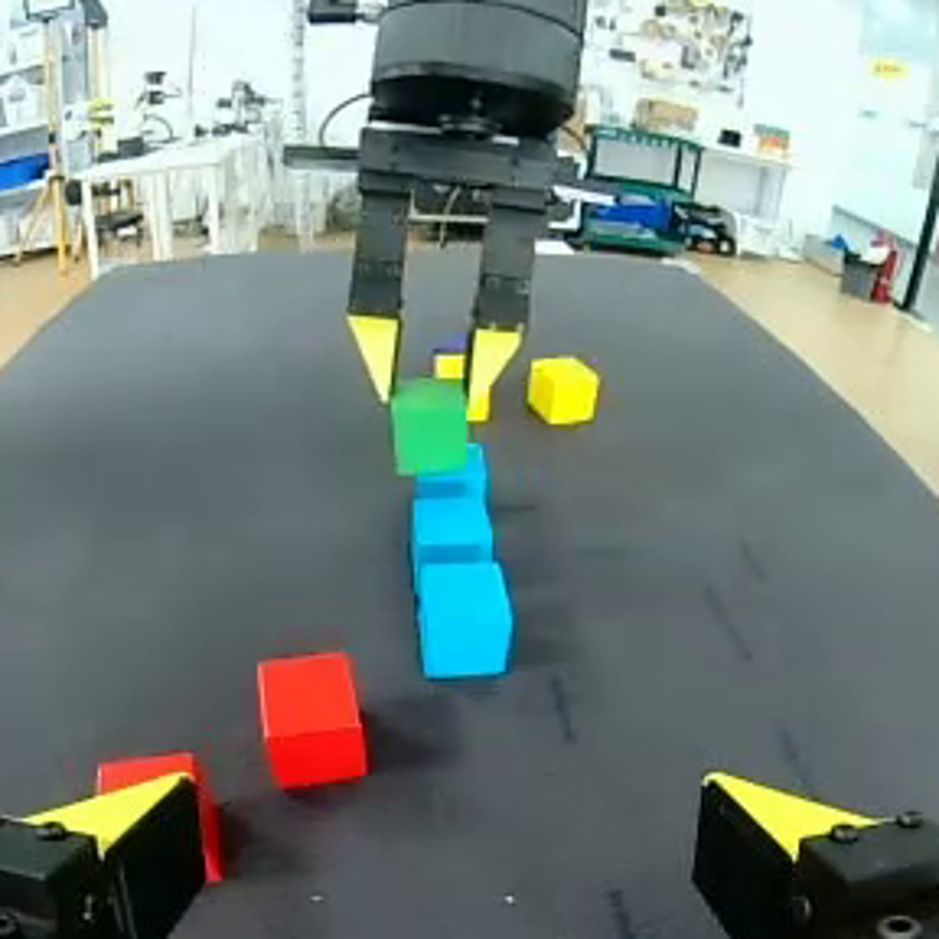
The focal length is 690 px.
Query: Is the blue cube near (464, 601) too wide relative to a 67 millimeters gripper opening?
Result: No.
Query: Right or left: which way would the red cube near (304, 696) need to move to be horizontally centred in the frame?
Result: Right.
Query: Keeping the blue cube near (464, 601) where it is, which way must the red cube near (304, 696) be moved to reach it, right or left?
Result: Right.
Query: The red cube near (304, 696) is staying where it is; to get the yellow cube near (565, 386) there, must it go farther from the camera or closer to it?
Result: Closer.
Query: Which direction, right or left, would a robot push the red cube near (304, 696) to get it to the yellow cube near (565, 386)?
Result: Right.
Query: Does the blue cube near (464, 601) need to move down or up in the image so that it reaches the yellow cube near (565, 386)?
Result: Up.
